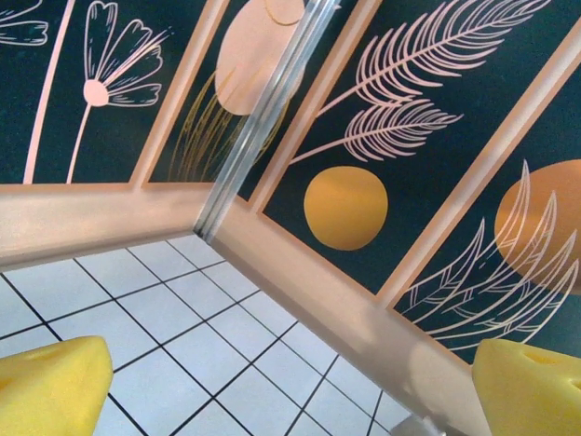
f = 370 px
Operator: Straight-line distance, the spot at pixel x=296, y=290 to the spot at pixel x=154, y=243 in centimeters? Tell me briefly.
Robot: Close to 32 centimetres.
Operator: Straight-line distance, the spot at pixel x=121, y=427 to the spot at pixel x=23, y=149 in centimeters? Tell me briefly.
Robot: Close to 33 centimetres.
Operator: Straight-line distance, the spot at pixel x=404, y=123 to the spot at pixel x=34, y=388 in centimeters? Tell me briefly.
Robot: Close to 73 centimetres.
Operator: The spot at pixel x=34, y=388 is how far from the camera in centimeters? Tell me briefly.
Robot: Roughly 7 centimetres from the viewpoint.
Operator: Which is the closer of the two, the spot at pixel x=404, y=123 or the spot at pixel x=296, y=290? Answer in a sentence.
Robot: The spot at pixel x=404, y=123 sits closer.
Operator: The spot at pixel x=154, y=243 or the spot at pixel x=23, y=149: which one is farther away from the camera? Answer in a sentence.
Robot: I'd go with the spot at pixel x=154, y=243.
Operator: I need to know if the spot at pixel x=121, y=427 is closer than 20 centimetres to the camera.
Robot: No
